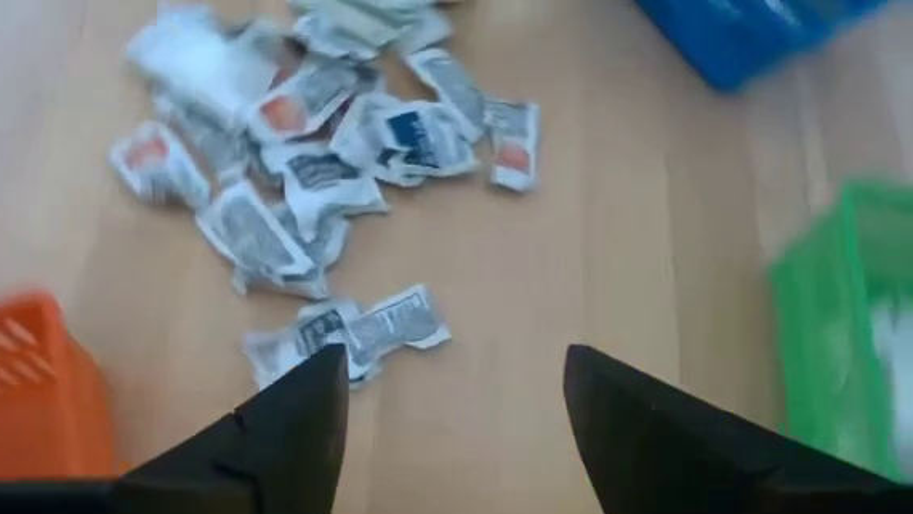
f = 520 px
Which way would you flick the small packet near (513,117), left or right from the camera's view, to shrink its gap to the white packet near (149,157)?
left

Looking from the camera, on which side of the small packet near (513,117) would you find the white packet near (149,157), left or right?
left

